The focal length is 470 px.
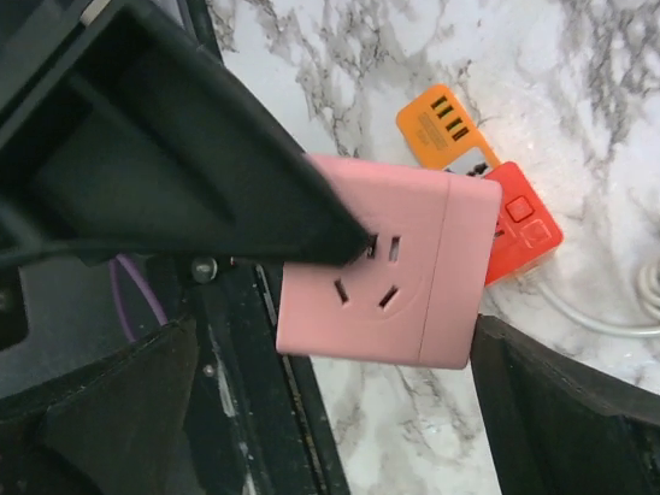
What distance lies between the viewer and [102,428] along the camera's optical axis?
94mm

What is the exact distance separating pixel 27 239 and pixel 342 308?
0.268 ft

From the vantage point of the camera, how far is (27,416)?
0.077 metres

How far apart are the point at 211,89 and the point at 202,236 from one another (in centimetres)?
3.7

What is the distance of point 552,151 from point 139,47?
32.5cm

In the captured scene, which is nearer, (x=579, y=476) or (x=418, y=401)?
(x=579, y=476)

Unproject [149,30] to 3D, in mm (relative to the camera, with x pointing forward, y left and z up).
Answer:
(114, 42, 51)

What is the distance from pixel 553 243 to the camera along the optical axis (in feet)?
0.881

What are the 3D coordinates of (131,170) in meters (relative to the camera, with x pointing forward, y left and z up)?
(0.124, 0.051, 0.020)

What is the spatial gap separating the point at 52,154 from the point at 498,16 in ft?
1.226

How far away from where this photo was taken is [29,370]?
0.577 m

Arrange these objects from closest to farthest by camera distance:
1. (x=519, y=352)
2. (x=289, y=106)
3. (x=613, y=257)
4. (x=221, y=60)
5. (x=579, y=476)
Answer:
(x=579, y=476) < (x=519, y=352) < (x=613, y=257) < (x=289, y=106) < (x=221, y=60)

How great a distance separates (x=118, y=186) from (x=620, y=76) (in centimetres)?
36.5

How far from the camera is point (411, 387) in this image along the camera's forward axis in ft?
1.260

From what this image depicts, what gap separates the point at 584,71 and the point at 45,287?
0.611 meters

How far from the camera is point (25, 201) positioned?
12.2cm

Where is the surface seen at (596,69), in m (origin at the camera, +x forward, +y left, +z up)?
(0.349, -0.202, 0.135)

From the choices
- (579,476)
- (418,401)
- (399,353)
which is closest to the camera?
(579,476)

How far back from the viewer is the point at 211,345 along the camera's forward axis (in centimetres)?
46.8

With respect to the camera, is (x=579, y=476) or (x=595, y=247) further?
(x=595, y=247)

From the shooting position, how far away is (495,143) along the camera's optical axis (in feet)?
1.233

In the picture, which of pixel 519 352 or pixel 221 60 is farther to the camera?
pixel 221 60

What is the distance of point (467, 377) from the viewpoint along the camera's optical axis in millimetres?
366
